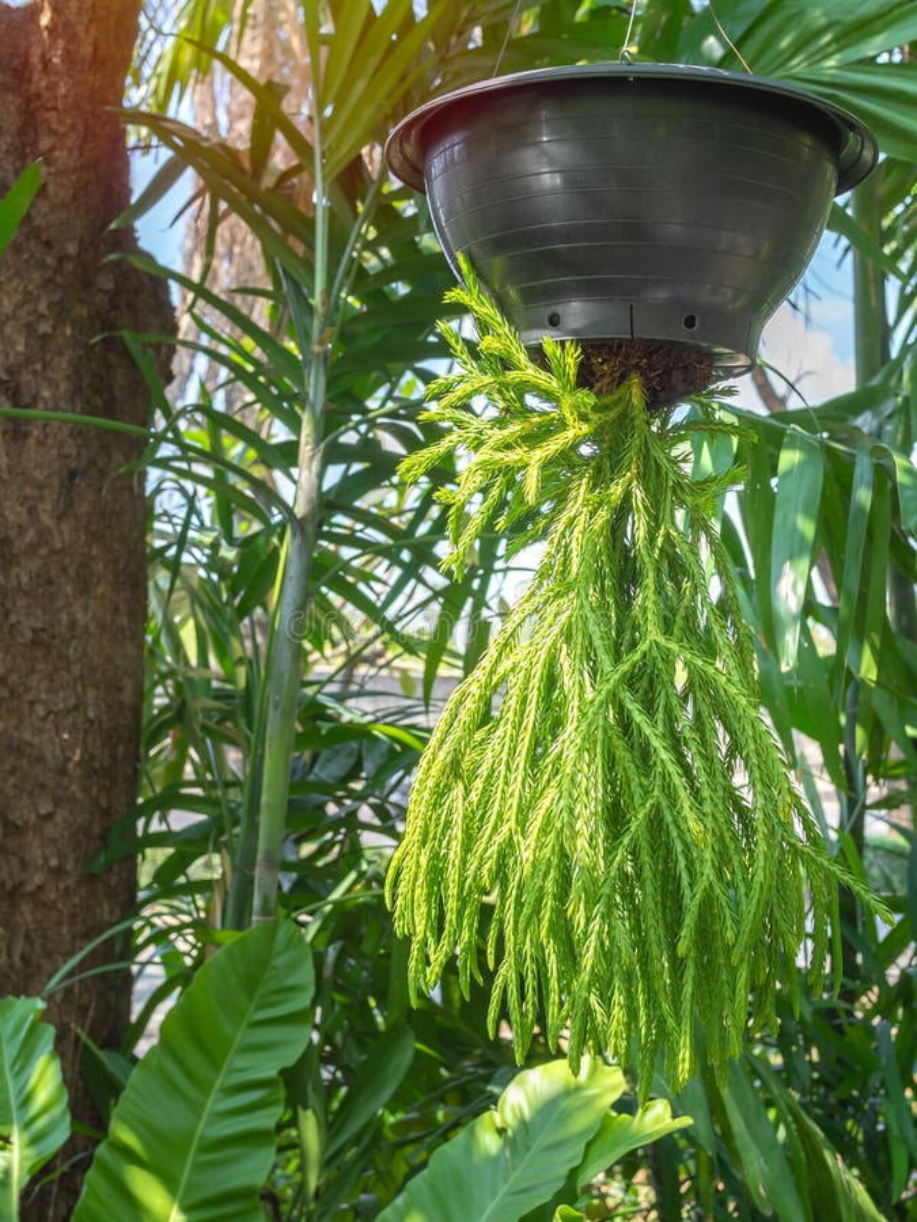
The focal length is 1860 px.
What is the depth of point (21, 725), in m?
2.01
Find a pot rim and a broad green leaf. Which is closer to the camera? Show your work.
Pot rim: pixel (765, 87), depth ≈ 110.7 cm
Broad green leaf: pixel (795, 538), depth ≈ 159.2 cm
Comparison: 110.7 < 159.2
Closer to the camera: pot rim
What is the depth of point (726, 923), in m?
1.05
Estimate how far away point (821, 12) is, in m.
1.53
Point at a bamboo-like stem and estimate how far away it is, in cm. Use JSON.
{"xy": [292, 570], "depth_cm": 179.1}
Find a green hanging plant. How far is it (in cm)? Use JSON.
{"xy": [605, 735], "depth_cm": 106.0}
